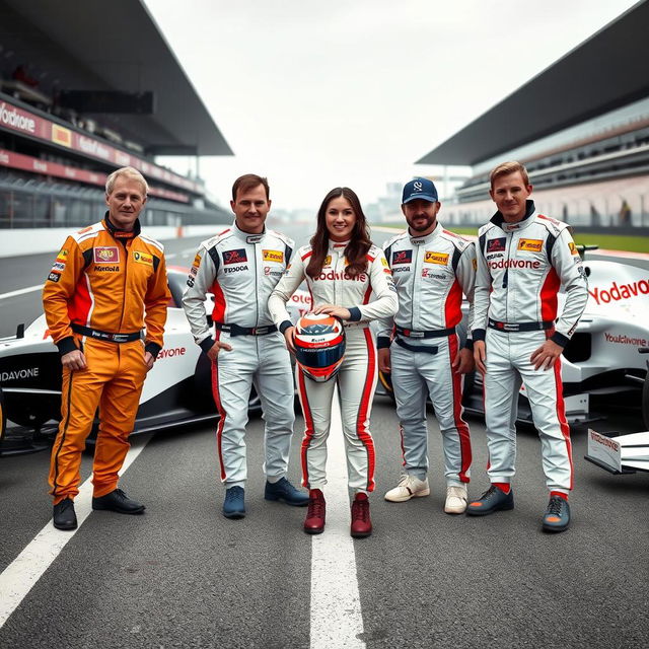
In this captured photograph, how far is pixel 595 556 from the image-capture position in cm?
318

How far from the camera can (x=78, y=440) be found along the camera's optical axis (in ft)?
11.8

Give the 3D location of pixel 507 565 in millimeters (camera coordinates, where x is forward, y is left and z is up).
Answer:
(3078, -783, -1030)

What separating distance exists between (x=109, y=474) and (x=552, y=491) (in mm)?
2292

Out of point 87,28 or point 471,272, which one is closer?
point 471,272

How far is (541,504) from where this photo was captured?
3887 mm

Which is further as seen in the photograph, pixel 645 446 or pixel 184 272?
pixel 184 272

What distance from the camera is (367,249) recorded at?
143 inches

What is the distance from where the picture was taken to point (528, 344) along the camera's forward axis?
12.3ft

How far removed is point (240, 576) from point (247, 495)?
1.09 m

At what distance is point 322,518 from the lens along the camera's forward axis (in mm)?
3551

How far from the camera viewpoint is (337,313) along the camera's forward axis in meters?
3.46

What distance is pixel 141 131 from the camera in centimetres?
6012

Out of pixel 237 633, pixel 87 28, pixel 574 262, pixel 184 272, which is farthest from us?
pixel 87 28

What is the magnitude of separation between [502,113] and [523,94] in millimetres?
5940

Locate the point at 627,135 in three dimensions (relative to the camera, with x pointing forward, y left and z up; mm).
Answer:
(34844, -14657, 9158)

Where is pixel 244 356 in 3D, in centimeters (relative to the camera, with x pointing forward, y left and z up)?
(387, 43, -17)

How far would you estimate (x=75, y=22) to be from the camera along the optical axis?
2948cm

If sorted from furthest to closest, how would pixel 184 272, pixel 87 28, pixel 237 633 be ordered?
pixel 87 28 > pixel 184 272 > pixel 237 633

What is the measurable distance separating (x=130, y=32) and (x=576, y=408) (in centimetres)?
3119

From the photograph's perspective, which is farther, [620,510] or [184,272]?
[184,272]

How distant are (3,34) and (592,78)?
2764 cm

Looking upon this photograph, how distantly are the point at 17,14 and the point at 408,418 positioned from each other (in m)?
30.1
